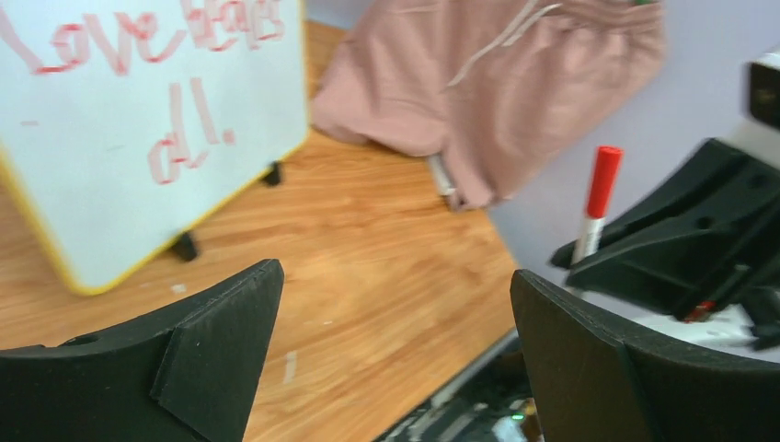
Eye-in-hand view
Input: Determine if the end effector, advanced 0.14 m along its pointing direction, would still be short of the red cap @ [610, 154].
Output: No.
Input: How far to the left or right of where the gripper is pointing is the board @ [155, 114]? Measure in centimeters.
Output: Around 20.1 cm to the left.
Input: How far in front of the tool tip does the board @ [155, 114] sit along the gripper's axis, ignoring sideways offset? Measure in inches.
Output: 7.6 in in the pointing direction.
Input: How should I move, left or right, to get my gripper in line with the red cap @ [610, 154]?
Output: Hmm, right.
